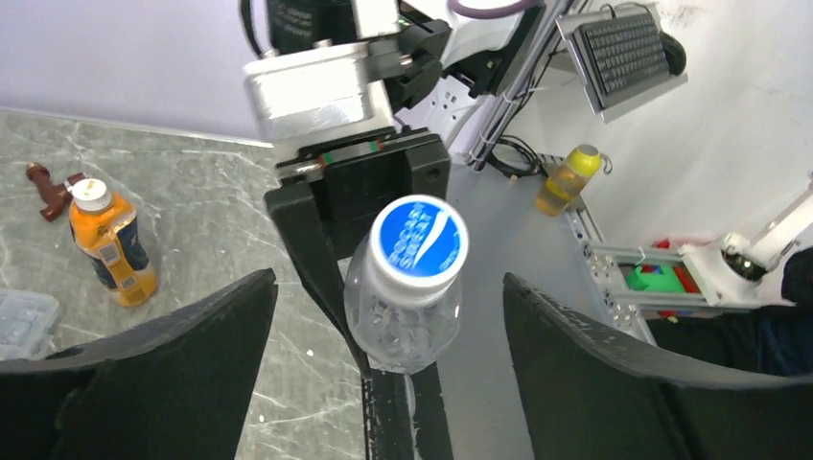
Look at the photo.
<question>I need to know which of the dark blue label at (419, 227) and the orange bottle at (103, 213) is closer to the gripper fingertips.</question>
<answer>the dark blue label</answer>
